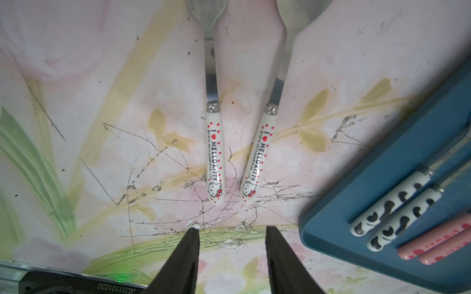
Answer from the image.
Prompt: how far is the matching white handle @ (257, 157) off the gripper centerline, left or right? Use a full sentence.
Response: To line the gripper up with the matching white handle @ (257, 157), it needs to move 2 centimetres to the right.

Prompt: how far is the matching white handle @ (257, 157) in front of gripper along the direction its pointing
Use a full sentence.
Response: Along the gripper's pointing direction, the matching white handle @ (257, 157) lies ahead of the fingertips by 4 centimetres.

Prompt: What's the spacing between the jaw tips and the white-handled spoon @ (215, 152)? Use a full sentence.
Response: The white-handled spoon @ (215, 152) is located 5 centimetres from the end effector's fingertips.

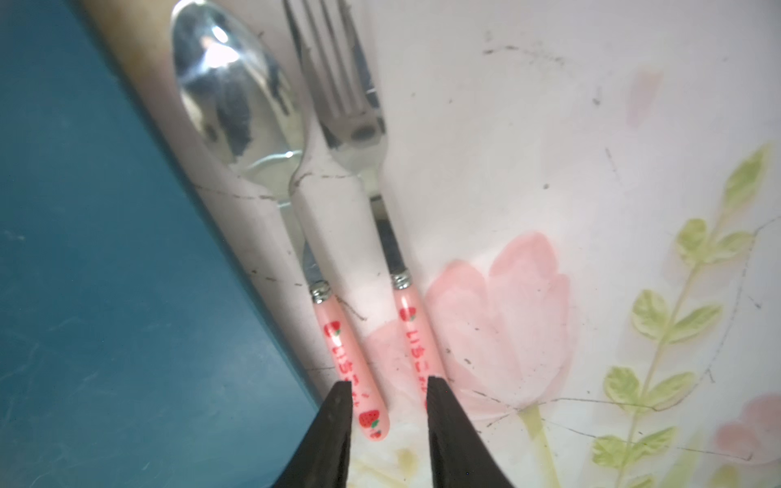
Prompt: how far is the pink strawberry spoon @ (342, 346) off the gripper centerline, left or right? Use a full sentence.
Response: To line the gripper up with the pink strawberry spoon @ (342, 346), it needs to move 2 centimetres to the left.

